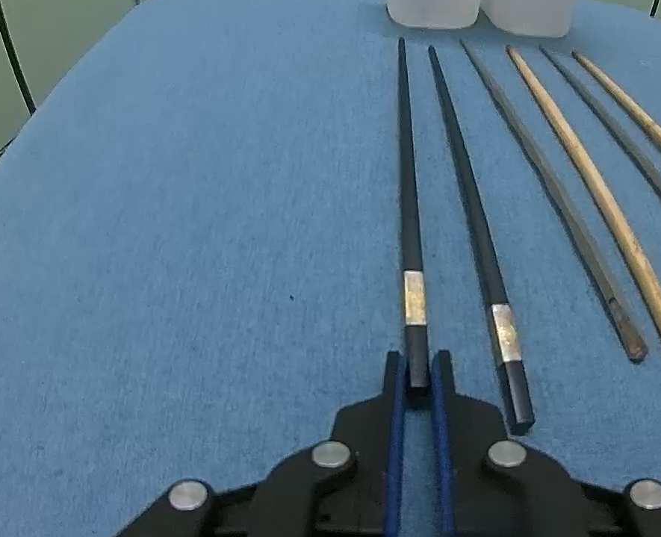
The blue table at (154, 215) is how far from the camera?
Options: 18.3 centimetres | 33.9 centimetres
18.3 centimetres
How much is the distance from the blue table at (154, 215) to the spot at pixel (120, 282)?
Options: 2.0 centimetres | 3.5 centimetres
3.5 centimetres
The spot at pixel (559, 160) vs the spot at pixel (120, 282), which is nearer the lens?
Options: the spot at pixel (559, 160) | the spot at pixel (120, 282)
the spot at pixel (120, 282)
depth of the spot at pixel (240, 364)
Options: 13.8 centimetres | 6.5 centimetres | 1.4 centimetres | 3.0 centimetres
13.8 centimetres
Which of the spot at pixel (244, 419) and the spot at pixel (320, 301) is at the greater distance from the camera?
Options: the spot at pixel (320, 301) | the spot at pixel (244, 419)
the spot at pixel (320, 301)
How far back from the lens is the spot at pixel (87, 479)?
Options: 7.9 centimetres | 11.6 centimetres
11.6 centimetres
Could you estimate how far the spot at pixel (54, 435) is from the camera?
Options: 12.5 centimetres | 27.3 centimetres
12.5 centimetres
